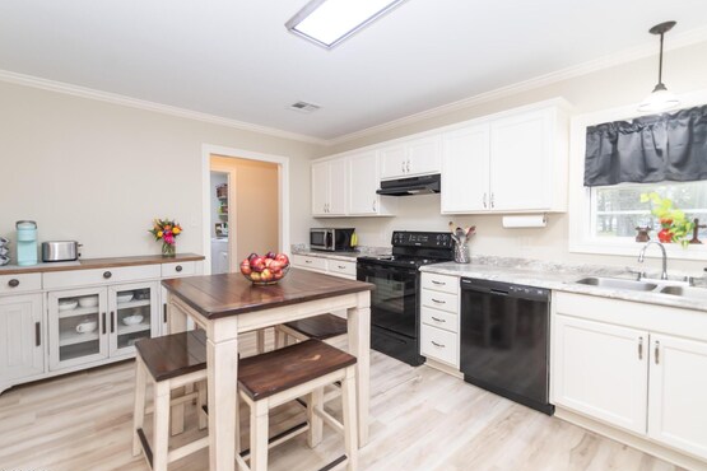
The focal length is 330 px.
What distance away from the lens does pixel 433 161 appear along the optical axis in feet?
10.6

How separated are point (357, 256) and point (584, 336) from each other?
83.2 inches

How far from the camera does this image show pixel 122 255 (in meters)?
3.23

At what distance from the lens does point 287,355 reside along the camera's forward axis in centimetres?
168

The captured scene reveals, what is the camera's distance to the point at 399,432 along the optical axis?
2.08 meters

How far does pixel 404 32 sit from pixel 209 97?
203 centimetres

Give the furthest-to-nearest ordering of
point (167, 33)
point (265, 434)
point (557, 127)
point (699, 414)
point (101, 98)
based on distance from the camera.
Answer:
point (101, 98) > point (557, 127) > point (167, 33) > point (699, 414) > point (265, 434)

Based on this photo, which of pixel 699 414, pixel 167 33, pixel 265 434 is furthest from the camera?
pixel 167 33

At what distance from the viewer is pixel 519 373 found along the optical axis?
237cm

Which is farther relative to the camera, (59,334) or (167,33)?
(59,334)

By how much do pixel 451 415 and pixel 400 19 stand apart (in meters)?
2.55

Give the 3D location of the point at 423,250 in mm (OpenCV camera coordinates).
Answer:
(723, 148, 3461)

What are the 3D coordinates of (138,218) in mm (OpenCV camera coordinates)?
(-2198, -179, 3312)

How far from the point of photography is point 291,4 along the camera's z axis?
1826mm

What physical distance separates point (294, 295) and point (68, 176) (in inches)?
110

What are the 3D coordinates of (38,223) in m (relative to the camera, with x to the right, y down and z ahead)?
(-2.73, -0.11, 2.80)

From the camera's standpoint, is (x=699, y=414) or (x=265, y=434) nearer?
(x=265, y=434)

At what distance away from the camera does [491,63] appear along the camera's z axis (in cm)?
253

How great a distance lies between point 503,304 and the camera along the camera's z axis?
2412 millimetres

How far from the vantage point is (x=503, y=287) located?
2.41 metres

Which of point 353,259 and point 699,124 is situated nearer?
point 699,124

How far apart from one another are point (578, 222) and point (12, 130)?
4.69 m

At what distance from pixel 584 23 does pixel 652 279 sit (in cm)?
173
